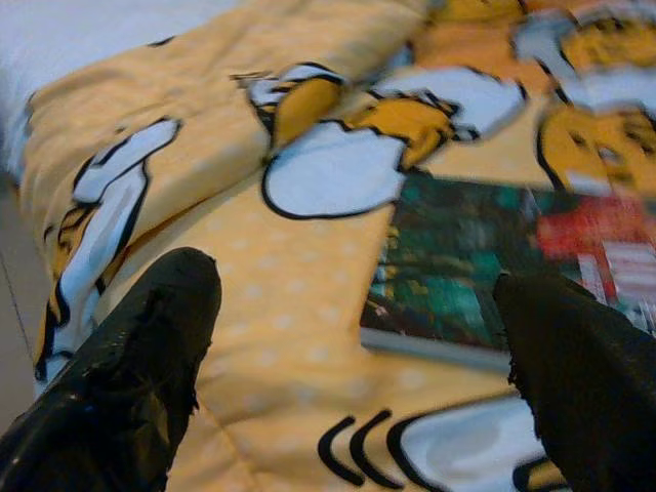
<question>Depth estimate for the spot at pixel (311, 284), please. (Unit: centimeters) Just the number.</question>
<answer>24.8</answer>
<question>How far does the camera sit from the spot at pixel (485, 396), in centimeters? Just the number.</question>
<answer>18.7</answer>
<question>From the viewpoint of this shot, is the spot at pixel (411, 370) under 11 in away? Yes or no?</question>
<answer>yes</answer>
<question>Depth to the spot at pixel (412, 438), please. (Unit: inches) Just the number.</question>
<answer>7.2</answer>
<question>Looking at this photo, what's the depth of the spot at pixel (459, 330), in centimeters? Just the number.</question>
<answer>20.2</answer>
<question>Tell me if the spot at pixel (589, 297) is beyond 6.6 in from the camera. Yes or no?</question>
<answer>no</answer>
